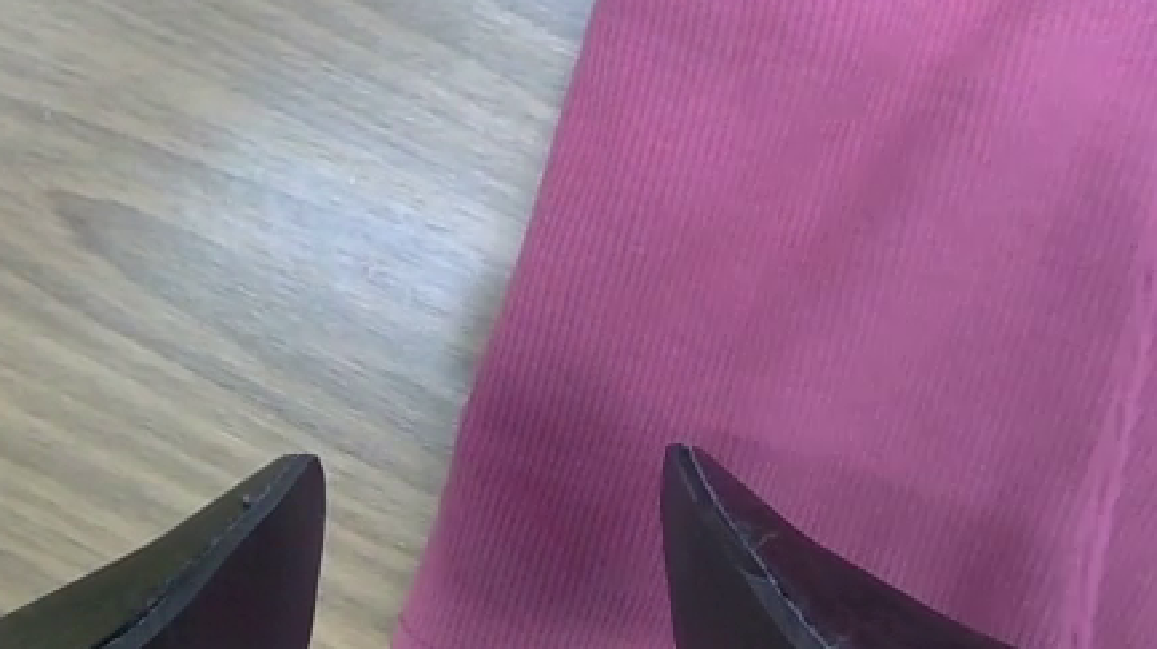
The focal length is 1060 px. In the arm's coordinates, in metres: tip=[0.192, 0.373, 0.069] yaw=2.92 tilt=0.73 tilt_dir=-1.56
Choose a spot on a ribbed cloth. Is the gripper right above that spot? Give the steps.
Ribbed cloth: pixel (957, 212)
Spot straight below the gripper: (540, 415)
Offset right in the image ≈ 0.068 m
Offset up in the image ≈ 0.035 m
Image right, in the arm's axes = (cos(yaw), sin(yaw)) = (cos(2.92), sin(2.92)) = (-0.976, 0.220)
Image up, in the arm's axes = (-sin(yaw), cos(yaw)) = (-0.220, -0.976)
Move = offset right × image right + offset up × image up = 0.068 × (-0.976, 0.220) + 0.035 × (-0.220, -0.976) = (-0.074, -0.019) m
Target = tip + move = (0.192, 0.373) + (-0.074, -0.019) = (0.118, 0.354) m
Distance to move = √((-0.074)² + (-0.019)²) = 0.076 m
Lined up (within 0.02 m)? 0.076 ≥ 0.02, so no
